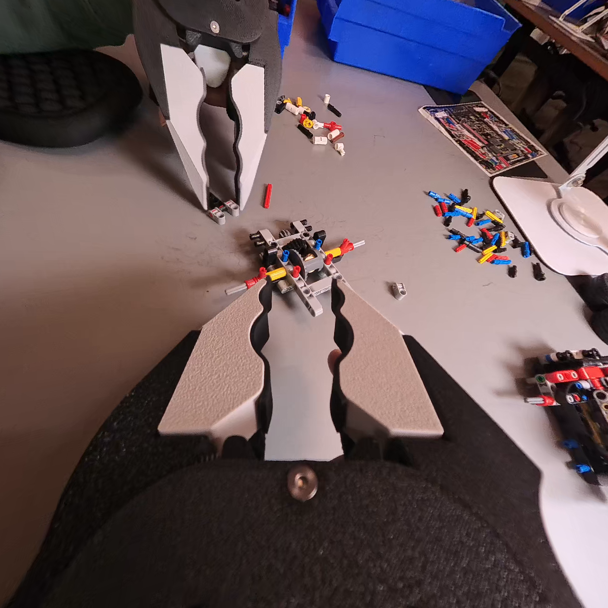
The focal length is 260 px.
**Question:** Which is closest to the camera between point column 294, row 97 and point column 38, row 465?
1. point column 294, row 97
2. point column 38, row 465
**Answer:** 2

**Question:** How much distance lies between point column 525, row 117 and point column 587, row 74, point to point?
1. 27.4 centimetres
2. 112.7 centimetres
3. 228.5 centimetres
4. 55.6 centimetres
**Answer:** 1

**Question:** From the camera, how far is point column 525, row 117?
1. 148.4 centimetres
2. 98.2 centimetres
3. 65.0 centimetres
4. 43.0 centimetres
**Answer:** 1

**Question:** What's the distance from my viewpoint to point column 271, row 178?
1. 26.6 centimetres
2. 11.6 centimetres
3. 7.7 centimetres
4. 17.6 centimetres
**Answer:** 1

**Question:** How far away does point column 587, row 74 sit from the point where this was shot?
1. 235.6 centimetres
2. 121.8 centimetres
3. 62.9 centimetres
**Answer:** 2

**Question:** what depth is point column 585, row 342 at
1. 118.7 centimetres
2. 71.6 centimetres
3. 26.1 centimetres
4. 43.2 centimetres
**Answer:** 3

